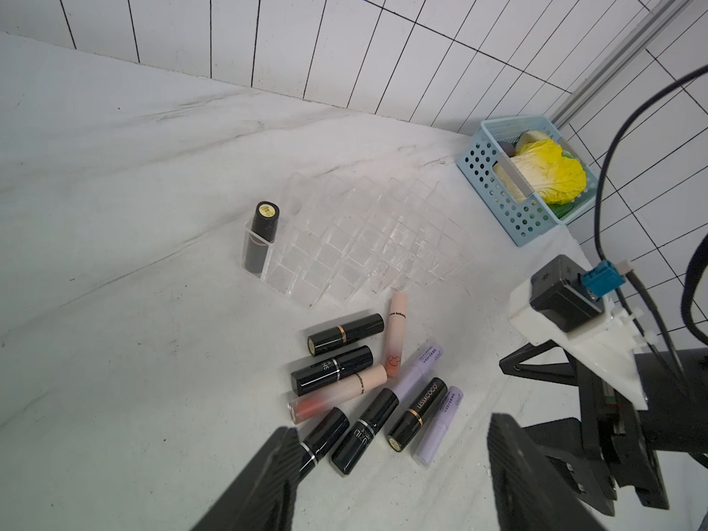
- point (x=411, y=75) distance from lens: 498 millimetres
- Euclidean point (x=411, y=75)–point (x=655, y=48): 486 millimetres
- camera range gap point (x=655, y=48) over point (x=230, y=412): 282 millimetres
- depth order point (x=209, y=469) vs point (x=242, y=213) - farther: point (x=242, y=213)
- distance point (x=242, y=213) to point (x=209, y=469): 216 millimetres
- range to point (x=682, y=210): 508 millimetres
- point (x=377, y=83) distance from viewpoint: 495 millimetres
